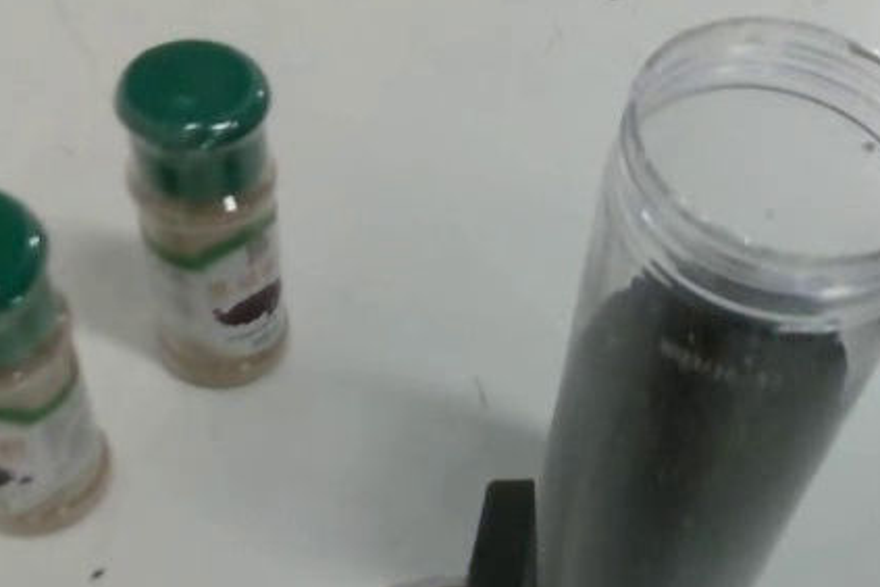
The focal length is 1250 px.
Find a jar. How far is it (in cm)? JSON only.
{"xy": [192, 98], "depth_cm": 31.0}
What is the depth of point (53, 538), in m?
0.347
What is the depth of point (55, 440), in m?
0.320
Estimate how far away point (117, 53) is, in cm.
45.6
